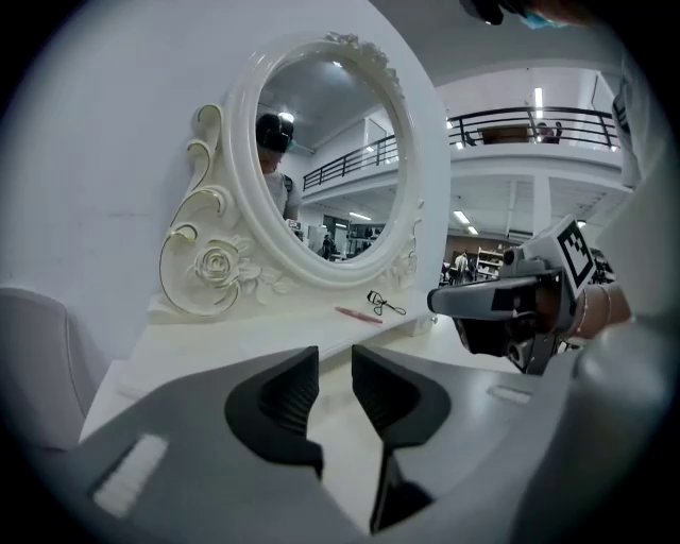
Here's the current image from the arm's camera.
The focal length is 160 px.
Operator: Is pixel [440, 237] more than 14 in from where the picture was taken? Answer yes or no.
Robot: yes
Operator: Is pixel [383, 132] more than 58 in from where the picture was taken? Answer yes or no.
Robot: yes
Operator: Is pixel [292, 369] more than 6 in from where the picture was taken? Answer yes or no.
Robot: no
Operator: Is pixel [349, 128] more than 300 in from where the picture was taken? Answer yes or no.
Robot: no
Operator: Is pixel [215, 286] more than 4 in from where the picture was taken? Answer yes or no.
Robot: yes
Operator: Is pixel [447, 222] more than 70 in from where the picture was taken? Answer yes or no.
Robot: no
